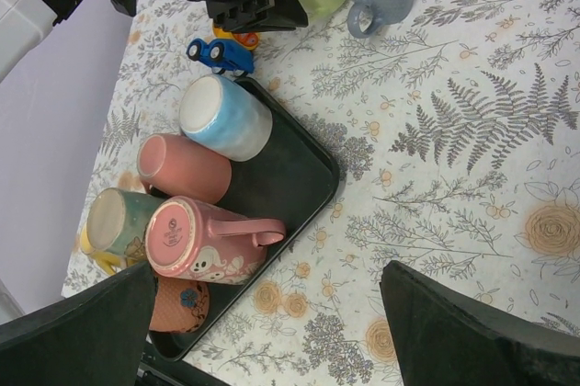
From which side should air be blown at the grey mug at <388, 15> to move it away from the photo's middle, left or right?
(A) left
(B) right
Answer: (A)
Is it true that the grey mug at <388, 15> is anywhere but the left half of the image?
(A) yes
(B) no
Answer: (A)
If a tag for the gripper must sit beside it facing the blue toy car, should it go on the gripper's left or right side?
(A) right
(B) left
Answer: (B)
